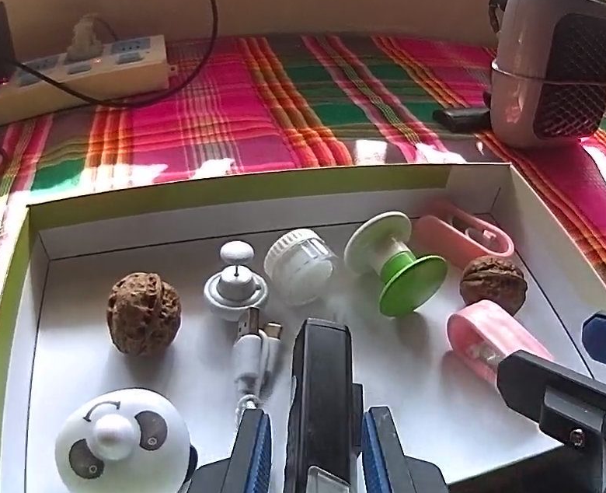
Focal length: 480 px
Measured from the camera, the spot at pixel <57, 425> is 15 centimeters away.
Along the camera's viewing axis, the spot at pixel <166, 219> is 21 centimeters out.
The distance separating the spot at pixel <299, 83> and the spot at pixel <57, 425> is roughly 31 centimeters.
